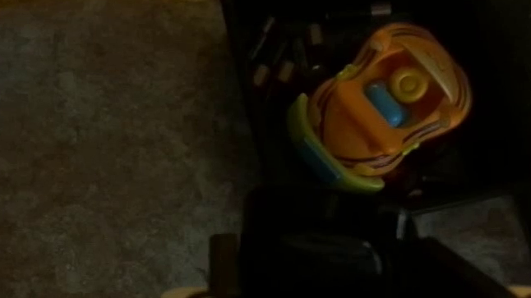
### In the real world, how wide is the orange toy at pixel [391, 103]?
Approx. 59 millimetres

### Along its longest axis, how long is the orange toy at pixel [391, 103]?
Approx. 107 millimetres

### Could you tell me how far apart the orange toy at pixel [391, 103] and the black tray at pixel [468, 168] really are?
Approx. 85 millimetres

### What's the depth to the orange toy at pixel [391, 103]?
Approx. 335 millimetres

